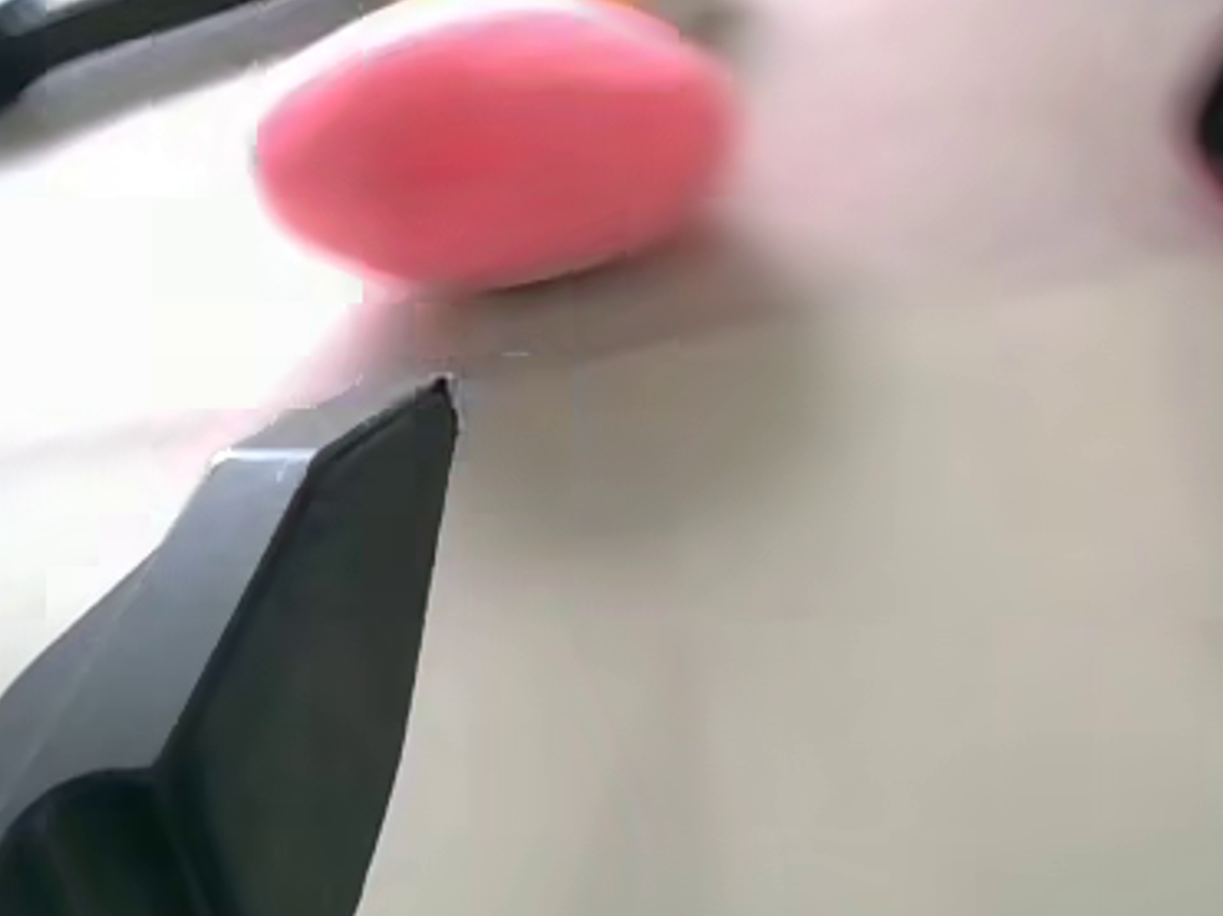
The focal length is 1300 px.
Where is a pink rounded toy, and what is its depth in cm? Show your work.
Location: (496, 136)
Opposite edges: (251, 164), (733, 111)
Size in the image = √((733 − 251)² + (164 − 111)²) = 485 px
True size ≈ 9.7 cm
Distance from the camera = focal length × true size ÷ size in the image = 1300 × 9.7 ÷ 485 = 26.0 cm
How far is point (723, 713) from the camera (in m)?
0.190
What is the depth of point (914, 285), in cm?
26.6
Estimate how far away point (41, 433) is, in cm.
28.3
